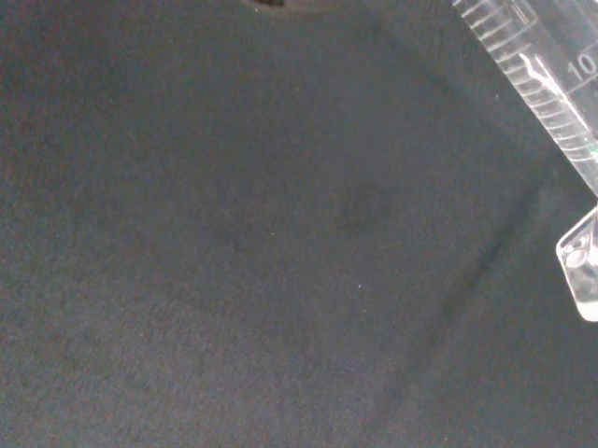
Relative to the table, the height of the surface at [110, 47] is 0 cm.
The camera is 26 cm above the table.
